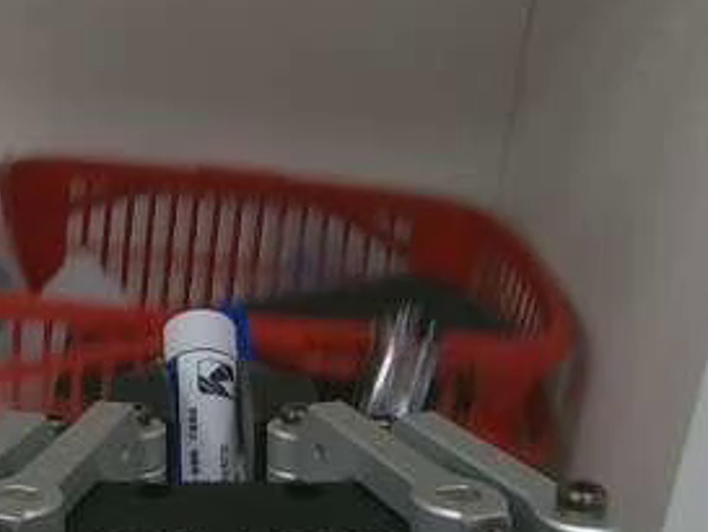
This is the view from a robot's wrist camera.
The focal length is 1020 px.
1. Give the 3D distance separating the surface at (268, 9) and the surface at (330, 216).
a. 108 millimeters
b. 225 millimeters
a
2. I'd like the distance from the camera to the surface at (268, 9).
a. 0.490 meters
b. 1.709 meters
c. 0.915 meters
a
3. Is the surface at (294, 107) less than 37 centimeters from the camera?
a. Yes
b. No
b
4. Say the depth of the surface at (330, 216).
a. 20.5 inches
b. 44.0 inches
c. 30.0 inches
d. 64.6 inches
a
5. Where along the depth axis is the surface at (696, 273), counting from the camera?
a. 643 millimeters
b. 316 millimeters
b
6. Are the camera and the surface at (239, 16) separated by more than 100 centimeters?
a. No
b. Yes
a
